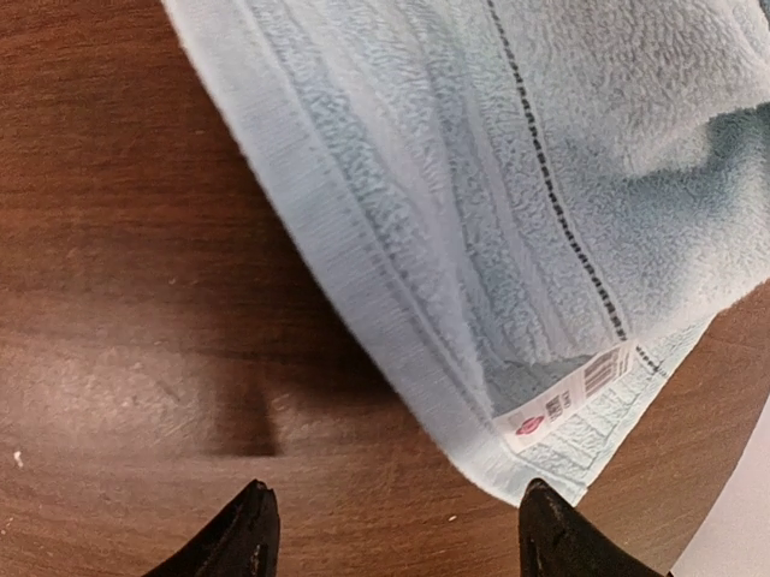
In the image, the sideways direction away from the white label for the gripper is left.
If the white label were picked up and set down at the towel at pixel (x=431, y=186), it would have traveled across the image to the left.
The vertical direction in the picture that takes the white label to the towel at pixel (x=431, y=186) is up.
